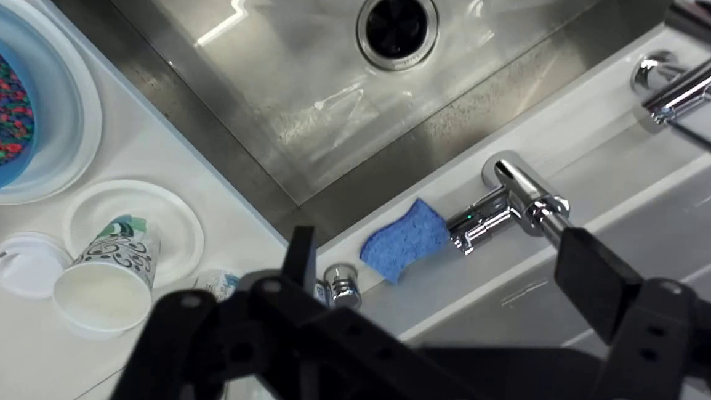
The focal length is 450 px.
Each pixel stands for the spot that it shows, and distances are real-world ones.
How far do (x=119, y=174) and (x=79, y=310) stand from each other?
14.8 cm

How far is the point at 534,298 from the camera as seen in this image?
19.32 inches

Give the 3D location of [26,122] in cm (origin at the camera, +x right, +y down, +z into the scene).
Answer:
(-31.0, -7.3, 42.1)

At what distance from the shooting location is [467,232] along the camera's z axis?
1.747 ft

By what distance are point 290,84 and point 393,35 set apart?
16.0cm

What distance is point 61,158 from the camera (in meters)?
0.47

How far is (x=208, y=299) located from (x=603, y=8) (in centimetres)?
70.5

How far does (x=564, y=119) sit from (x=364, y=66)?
0.907 ft

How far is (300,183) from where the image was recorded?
71.8cm

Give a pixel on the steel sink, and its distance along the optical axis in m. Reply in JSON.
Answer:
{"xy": [298, 108], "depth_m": 0.660}

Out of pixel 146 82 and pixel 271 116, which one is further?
pixel 271 116

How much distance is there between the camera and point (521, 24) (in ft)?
2.11

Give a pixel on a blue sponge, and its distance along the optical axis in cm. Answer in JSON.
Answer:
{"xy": [405, 239], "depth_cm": 57.7}

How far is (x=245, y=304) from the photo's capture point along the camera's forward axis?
11.4 centimetres

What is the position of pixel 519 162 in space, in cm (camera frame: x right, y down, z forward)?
(19.6, -4.5, 54.0)

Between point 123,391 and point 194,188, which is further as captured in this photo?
point 194,188

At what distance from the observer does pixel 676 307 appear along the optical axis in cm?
10.9

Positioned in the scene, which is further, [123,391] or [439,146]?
[439,146]

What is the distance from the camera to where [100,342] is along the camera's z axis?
0.60 m
